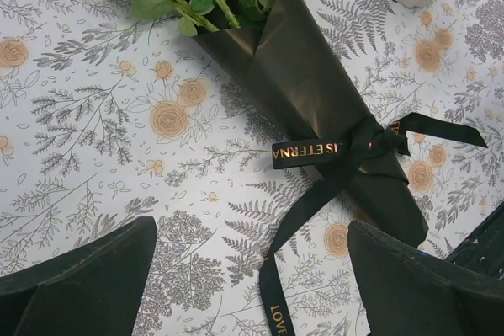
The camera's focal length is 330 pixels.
- What's the lateral misalignment of the black ribbon at (x=365, y=145) relative to the jaws? I need it in m. Return JSON. Use signs: + is right.
- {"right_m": 0.116}
- Along the gripper's forward direction, how far do the fingertips have left to the black ribbon at (x=365, y=145)? I need it in m. Return JSON.
- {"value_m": 0.169}
